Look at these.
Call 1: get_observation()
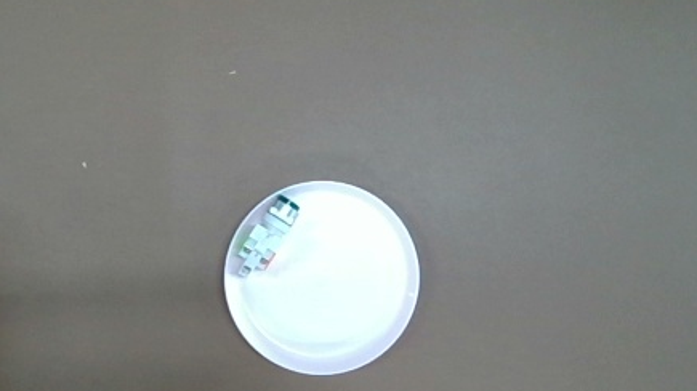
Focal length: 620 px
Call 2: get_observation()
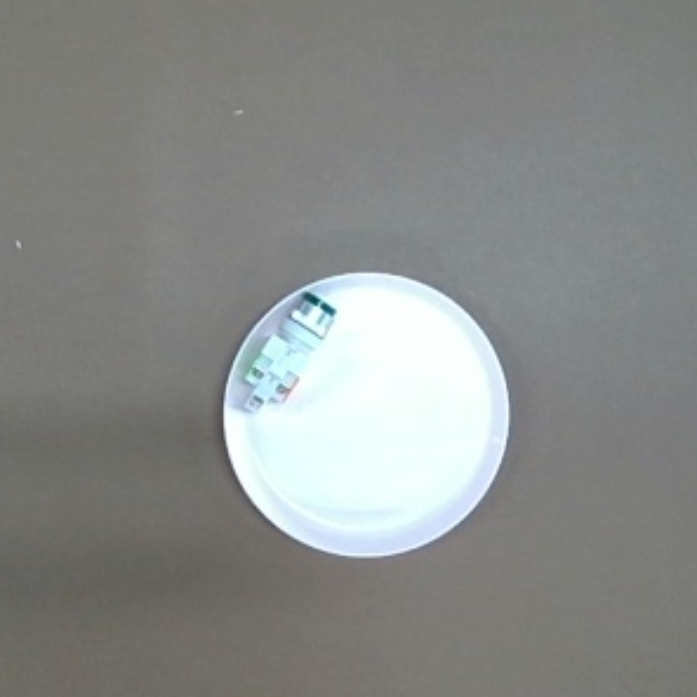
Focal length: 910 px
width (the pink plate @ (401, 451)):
18 centimeters
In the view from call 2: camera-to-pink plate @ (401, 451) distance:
61 centimeters
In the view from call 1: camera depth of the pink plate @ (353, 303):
60 centimeters
